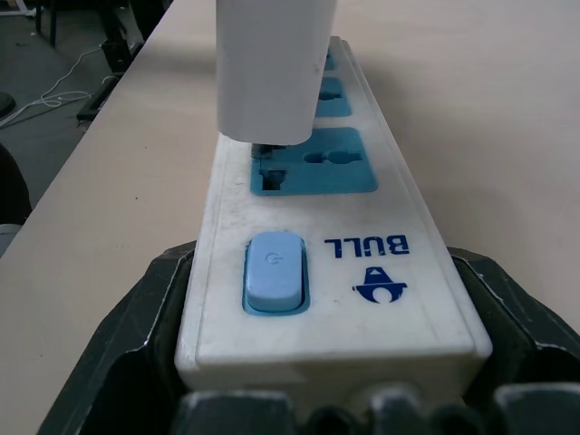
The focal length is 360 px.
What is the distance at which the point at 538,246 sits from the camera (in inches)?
5.04

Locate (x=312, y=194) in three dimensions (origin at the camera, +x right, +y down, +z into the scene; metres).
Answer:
(0.006, -0.006, 0.086)

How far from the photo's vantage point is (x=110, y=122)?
194 mm

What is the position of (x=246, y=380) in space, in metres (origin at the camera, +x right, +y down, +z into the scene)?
(-0.007, 0.028, 0.061)

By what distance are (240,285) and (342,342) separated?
0.021m

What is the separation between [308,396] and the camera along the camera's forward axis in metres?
0.064

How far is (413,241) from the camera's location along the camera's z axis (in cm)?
7.5

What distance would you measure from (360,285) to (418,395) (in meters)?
0.023

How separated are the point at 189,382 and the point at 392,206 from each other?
5.6 centimetres

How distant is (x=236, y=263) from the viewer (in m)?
0.072

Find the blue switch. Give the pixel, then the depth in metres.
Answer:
(273, 271), 0.068 metres

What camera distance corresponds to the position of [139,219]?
0.456ft

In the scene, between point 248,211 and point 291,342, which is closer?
point 291,342

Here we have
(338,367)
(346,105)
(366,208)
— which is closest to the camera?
(338,367)

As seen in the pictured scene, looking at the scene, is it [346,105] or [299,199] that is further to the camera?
[346,105]

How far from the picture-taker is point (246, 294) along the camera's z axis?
2.58 inches

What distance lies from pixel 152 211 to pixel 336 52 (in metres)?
0.110

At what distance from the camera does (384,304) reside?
0.065m

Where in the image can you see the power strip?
[381,207]

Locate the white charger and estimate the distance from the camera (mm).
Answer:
(275,67), 70 mm
